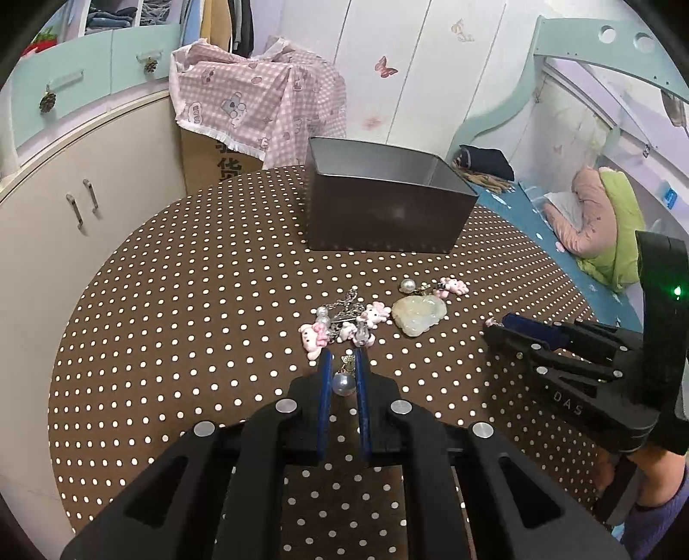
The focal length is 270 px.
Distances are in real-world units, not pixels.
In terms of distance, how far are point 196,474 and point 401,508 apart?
10.9 centimetres

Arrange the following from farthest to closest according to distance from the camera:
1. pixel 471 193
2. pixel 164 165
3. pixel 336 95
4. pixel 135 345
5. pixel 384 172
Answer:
pixel 336 95 > pixel 164 165 > pixel 384 172 > pixel 471 193 > pixel 135 345

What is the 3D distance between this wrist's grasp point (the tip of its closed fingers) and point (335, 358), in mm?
27

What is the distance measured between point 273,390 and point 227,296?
7.4cm

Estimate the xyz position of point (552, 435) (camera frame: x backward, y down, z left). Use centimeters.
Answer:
(-13.3, 11.2, -15.8)

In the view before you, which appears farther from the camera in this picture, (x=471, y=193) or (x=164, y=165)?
(x=164, y=165)

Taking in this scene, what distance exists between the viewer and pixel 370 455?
63 mm

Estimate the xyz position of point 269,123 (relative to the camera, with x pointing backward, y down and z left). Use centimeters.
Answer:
(-66.6, -49.5, 22.9)

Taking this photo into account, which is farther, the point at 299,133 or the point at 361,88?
the point at 361,88

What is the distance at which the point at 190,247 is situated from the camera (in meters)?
0.20

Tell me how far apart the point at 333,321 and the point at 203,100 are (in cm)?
91.2

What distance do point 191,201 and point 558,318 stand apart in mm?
415

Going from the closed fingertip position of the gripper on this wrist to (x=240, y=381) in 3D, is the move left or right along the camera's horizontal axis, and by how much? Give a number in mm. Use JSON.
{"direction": "left", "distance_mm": 58}

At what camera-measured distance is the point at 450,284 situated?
0.21 metres

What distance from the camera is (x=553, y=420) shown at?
14.1cm

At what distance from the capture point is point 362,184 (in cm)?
17.7

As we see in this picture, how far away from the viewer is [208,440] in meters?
0.06

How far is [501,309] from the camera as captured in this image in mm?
212

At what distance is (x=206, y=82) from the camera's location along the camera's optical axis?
57.8cm

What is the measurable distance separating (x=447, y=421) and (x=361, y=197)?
161 mm

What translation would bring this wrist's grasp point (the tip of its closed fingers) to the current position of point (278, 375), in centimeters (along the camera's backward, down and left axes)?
(-1.2, 1.5, 3.8)

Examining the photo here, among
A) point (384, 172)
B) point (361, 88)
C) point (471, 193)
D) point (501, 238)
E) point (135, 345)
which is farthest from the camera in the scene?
point (361, 88)

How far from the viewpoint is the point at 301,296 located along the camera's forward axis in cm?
18.3

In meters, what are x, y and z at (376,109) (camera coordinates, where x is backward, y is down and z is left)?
(-1.249, -1.011, -0.175)

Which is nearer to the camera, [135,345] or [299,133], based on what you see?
[135,345]

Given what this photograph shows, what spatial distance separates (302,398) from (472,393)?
0.12 meters

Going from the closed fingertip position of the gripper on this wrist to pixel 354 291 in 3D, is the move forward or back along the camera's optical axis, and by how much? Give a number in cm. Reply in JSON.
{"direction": "forward", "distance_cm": 6.1}
